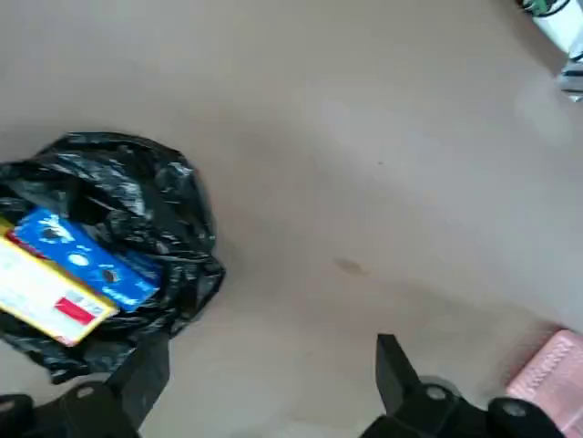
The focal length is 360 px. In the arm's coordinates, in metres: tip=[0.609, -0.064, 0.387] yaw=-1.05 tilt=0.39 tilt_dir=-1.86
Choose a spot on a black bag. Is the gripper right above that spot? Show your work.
Black bag: at (132, 191)
Where the gripper would land: (215, 155)
Error right in the picture ≈ -0.100 m
Error up in the picture ≈ -0.013 m
Picture right, in the arm's axes = (cos(yaw), sin(yaw)) = (cos(-1.05), sin(-1.05)) = (0.498, -0.867)
Picture up, in the arm's axes = (-sin(yaw), cos(yaw)) = (0.867, 0.498)
Move = error right · picture right + error up · picture up = -0.100 · (0.498, -0.867) + (-0.013) · (0.867, 0.498) = (-0.061, 0.080) m
Goal = tip + move = (0.609, -0.064) + (-0.061, 0.080) = (0.548, 0.016) m
Distance to move = √((-0.061)² + 0.080²) = 0.101 m
Lined up (within 0.02 m)? 0.101 ≥ 0.02, so no
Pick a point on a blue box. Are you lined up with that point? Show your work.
Blue box: at (126, 277)
Where the gripper would land: (215, 155)
Error right in the picture ≈ -0.137 m
Error up in the picture ≈ -0.146 m
Picture right, in the arm's axes = (cos(yaw), sin(yaw)) = (cos(-1.05), sin(-1.05)) = (0.498, -0.867)
Picture up, in the arm's axes = (-sin(yaw), cos(yaw)) = (0.867, 0.498)
Move = error right · picture right + error up · picture up = -0.137 · (0.498, -0.867) + (-0.146) · (0.867, 0.498) = (-0.195, 0.046) m
Goal = tip + move = (0.609, -0.064) + (-0.195, 0.046) = (0.414, -0.018) m
Distance to move = √((-0.195)² + 0.046²) = 0.200 m
Lined up (within 0.02 m)? 0.200 ≥ 0.02, so no
